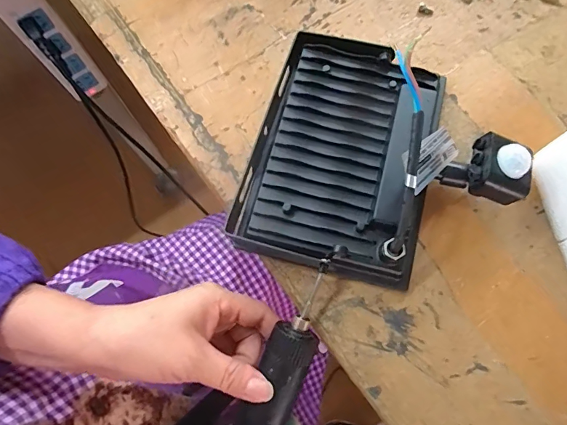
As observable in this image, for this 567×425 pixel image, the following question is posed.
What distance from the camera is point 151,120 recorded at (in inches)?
41.05

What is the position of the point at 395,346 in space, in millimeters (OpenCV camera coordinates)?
(80, 96, 287)

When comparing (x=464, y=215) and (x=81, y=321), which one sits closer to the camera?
(x=81, y=321)

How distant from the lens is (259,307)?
0.294 meters

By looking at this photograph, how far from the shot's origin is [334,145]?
1.032 ft

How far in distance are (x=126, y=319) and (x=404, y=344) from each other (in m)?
0.187

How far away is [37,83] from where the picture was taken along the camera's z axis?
4.395ft

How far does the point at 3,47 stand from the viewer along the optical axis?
1.253m

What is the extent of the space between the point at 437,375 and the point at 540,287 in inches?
4.03

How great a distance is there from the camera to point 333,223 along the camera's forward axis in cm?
29.2

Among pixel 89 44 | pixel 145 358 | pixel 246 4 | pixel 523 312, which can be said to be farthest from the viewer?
pixel 89 44

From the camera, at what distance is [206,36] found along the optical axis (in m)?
0.365

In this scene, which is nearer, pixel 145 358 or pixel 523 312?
pixel 145 358

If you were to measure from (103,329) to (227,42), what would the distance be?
248mm

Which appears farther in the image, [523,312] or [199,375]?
[523,312]

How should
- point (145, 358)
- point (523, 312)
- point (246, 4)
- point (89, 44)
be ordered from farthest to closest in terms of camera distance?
point (89, 44), point (246, 4), point (523, 312), point (145, 358)

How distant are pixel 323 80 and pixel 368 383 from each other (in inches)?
9.06

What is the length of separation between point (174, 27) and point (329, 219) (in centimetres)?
21.8

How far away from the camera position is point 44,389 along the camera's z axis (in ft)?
1.021

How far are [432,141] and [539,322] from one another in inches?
5.98

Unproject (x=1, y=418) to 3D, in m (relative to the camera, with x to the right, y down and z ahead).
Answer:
(-0.183, 0.135, 0.284)

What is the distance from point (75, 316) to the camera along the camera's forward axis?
265mm

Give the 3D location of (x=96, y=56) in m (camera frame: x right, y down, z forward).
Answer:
(-0.374, -0.315, 0.881)
